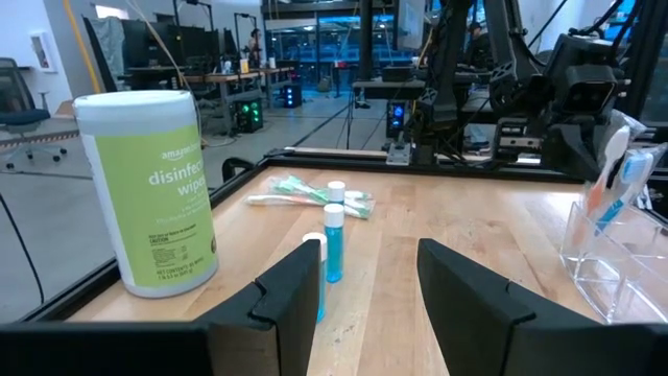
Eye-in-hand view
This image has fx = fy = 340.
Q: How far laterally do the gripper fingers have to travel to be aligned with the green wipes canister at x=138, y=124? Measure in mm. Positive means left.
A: 195
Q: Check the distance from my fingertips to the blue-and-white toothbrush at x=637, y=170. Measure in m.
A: 0.355
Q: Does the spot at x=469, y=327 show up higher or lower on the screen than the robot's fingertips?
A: lower
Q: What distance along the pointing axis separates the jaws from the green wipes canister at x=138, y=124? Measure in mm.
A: 216
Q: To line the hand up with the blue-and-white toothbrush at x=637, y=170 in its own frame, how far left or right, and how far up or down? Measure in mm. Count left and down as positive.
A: -280, 36
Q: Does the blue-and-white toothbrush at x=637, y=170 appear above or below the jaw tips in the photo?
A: above
